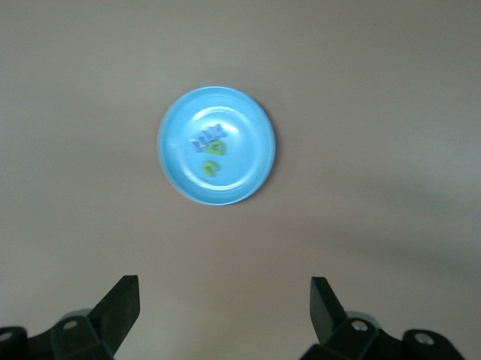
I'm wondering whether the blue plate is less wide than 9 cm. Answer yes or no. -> no
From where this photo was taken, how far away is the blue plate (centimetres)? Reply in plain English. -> Its depth is about 50.0 cm.
